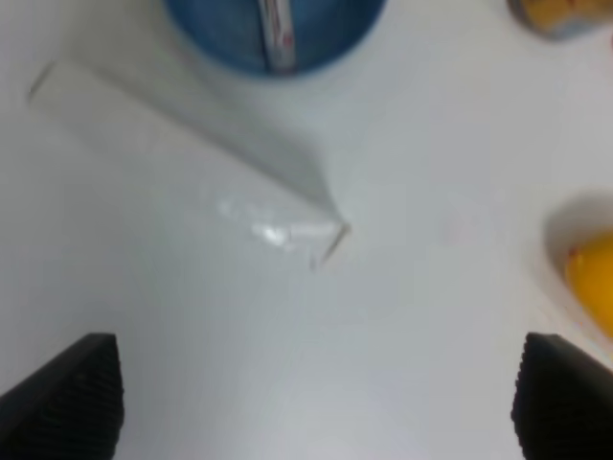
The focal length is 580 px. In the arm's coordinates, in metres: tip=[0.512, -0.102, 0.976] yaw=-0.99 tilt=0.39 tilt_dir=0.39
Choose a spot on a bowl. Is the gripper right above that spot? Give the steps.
Bowl: at (224, 28)
Going straight down, the gripper lands at: (269, 274)
Error right in the picture ≈ -0.026 m
Error up in the picture ≈ 0.140 m
Picture right, in the arm's axes = (cos(yaw), sin(yaw)) = (cos(-0.99), sin(-0.99)) = (0.549, -0.836)
Picture up, in the arm's axes = (-sin(yaw), cos(yaw)) = (0.836, 0.549)
Move = error right × picture right + error up × picture up = -0.026 × (0.549, -0.836) + 0.140 × (0.836, 0.549) = (0.103, 0.099) m
Target = tip + move = (0.512, -0.102) + (0.103, 0.099) = (0.615, -0.003) m
Distance to move = √(0.103² + 0.099²) = 0.143 m
Lined up (within 0.02 m)? 0.143 ≥ 0.02, so no
